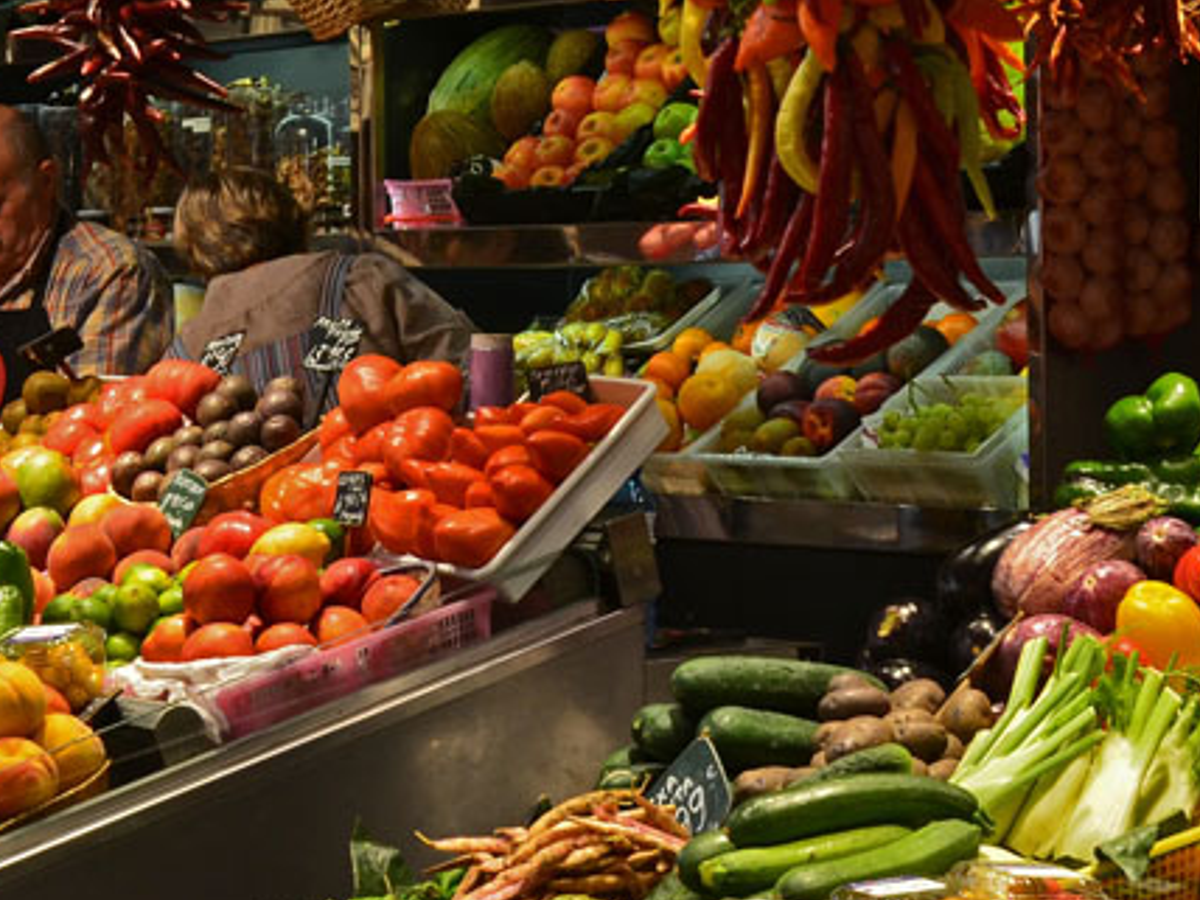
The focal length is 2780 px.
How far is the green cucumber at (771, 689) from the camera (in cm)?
403.9
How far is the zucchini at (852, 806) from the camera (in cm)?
346.9
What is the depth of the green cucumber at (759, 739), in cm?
386.7
